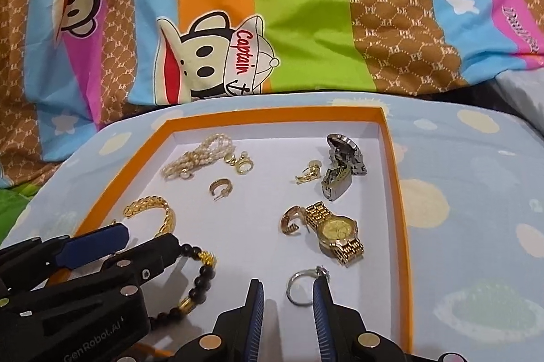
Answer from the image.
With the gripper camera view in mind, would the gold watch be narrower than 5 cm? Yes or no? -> yes
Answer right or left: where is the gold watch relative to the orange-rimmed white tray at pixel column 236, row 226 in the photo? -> right
